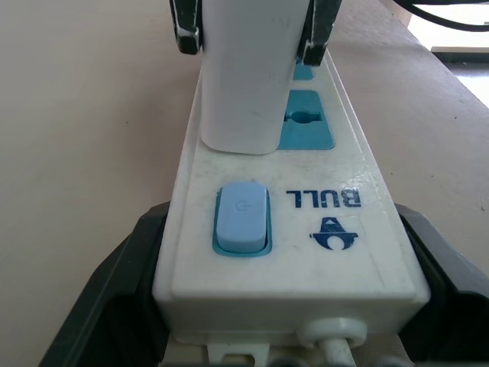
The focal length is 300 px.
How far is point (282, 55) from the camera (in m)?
0.070
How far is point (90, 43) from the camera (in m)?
0.208
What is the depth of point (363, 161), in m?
0.087
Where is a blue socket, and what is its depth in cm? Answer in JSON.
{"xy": [307, 121], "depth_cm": 10.3}
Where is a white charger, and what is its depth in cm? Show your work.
Position in the image: (238, 76)
Edges: (201, 76), (292, 77)
Size in the image = sqrt((292 - 201)**2 + (77 - 76)**2) = 91 px
Real size ~ 2.3 cm
Depth = focal length * real size / size in the image = 300 * 2.3 / 91 = 7.6 cm
